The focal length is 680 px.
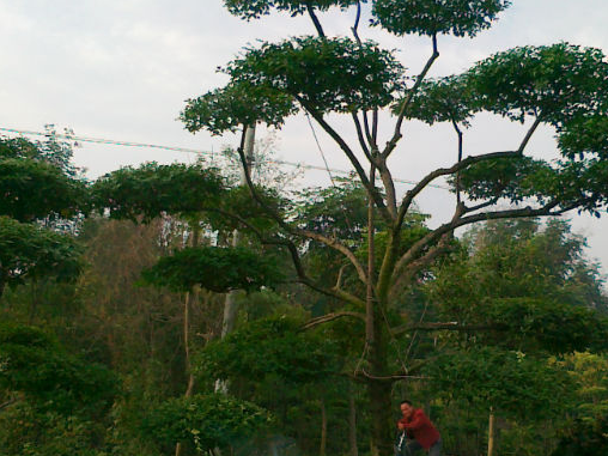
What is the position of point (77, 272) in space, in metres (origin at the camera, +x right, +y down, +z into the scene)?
(-1.38, 0.27, 4.20)

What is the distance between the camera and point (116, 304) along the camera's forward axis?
1286cm

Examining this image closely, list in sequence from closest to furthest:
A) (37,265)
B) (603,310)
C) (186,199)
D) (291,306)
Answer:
(37,265), (186,199), (291,306), (603,310)

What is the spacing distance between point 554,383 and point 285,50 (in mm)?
2768

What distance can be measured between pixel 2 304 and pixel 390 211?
8.52m

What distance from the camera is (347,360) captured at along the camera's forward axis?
744cm

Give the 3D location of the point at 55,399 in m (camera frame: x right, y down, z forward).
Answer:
(-1.62, 1.12, 4.48)

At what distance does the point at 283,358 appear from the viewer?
4934 millimetres

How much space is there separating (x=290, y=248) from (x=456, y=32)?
2.14 metres

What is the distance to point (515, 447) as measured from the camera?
11570 millimetres

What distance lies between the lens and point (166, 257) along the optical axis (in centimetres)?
545

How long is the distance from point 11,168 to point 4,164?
0.15ft

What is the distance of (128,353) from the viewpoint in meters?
12.3

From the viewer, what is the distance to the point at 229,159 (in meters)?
12.6

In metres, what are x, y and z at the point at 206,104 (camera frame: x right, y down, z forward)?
(-0.77, -0.97, 5.46)

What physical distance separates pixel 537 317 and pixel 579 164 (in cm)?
109

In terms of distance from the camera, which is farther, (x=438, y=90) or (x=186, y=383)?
(x=186, y=383)

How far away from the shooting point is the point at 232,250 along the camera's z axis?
533 cm

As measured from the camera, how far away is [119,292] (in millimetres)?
12880

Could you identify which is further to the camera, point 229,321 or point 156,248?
point 156,248

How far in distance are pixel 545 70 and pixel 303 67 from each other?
1.63 meters

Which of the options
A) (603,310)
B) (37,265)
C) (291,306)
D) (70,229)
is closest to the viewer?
(37,265)

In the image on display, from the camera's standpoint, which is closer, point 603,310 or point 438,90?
point 438,90
